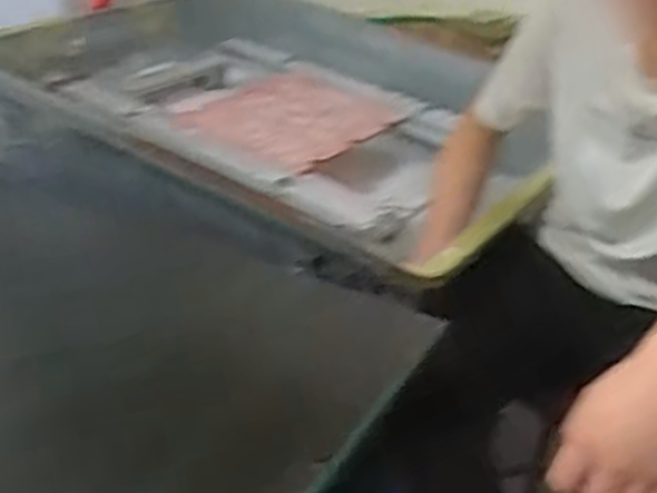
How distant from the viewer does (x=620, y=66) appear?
0.99 meters

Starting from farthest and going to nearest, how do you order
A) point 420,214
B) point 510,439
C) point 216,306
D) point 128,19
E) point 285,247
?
point 128,19 > point 510,439 > point 420,214 > point 285,247 > point 216,306

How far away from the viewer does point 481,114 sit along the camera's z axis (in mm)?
1226

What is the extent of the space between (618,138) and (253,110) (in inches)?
30.39

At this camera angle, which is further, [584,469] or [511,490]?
[511,490]

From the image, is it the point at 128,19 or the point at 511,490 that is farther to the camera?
the point at 128,19

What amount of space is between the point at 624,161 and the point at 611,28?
0.21 m

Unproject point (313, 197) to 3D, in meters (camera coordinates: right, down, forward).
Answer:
(-0.026, -0.084, 1.393)

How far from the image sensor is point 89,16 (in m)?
1.88

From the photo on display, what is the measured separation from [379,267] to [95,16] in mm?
1167

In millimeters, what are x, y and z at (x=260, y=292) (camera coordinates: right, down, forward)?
(-91, 60, 1072)

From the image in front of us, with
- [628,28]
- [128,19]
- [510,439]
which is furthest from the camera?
[128,19]

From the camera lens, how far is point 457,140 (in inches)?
50.34

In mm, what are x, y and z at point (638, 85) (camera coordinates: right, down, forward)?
(371, -194, 991)

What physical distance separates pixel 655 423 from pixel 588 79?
580mm

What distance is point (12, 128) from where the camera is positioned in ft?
4.80

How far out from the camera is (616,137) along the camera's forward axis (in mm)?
1071

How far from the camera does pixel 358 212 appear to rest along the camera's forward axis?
1411 millimetres

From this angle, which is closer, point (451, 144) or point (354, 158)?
point (451, 144)

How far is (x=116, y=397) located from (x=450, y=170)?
2.218ft

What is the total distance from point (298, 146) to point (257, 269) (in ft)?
1.63

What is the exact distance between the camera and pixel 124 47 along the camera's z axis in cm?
198.9

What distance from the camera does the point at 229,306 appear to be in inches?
42.36
